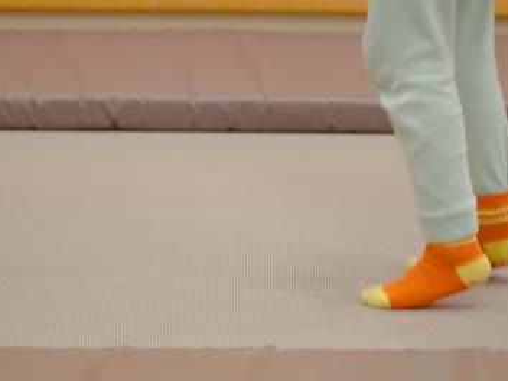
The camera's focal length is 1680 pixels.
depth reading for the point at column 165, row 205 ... 2.95 m
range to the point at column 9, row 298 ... 2.43 m
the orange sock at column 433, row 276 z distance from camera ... 2.36 m
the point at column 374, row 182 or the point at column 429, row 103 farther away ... The point at column 374, row 182
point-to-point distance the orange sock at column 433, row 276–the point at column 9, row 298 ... 0.61 m
